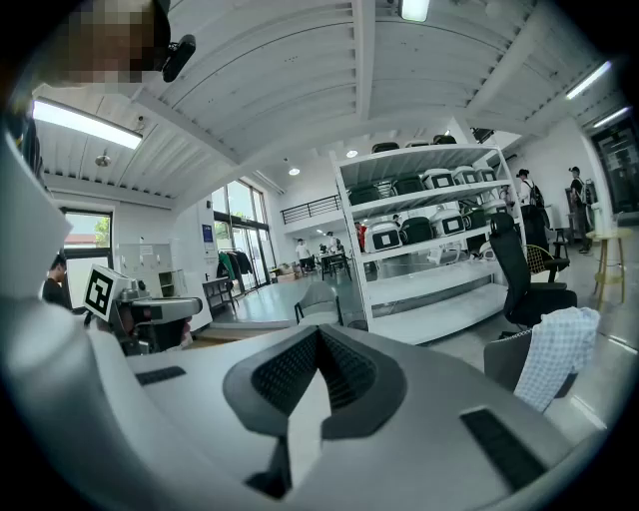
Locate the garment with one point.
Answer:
[558,350]

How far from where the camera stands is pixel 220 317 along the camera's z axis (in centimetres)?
234.8

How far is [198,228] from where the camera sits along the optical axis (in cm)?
270.5

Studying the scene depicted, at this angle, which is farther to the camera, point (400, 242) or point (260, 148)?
point (260, 148)

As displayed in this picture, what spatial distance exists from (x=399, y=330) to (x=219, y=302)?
3.332 m

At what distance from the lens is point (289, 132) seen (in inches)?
67.53

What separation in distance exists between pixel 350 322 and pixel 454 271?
1.313 m

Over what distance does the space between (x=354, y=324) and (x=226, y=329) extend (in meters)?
1.958

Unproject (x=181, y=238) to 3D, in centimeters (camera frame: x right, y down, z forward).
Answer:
(-261.9, -28.3, 227.5)

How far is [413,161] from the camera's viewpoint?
1.279 metres

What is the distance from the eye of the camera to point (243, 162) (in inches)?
72.44

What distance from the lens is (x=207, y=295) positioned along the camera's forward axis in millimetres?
2504

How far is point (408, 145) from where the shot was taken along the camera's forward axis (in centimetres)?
124.5

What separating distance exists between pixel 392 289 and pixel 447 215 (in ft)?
2.922

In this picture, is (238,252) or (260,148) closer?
(260,148)

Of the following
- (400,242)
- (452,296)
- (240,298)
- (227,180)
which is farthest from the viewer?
(240,298)

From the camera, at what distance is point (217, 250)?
10.292 feet

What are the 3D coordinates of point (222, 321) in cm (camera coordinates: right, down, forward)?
(-164.6, 116.2, 217.4)
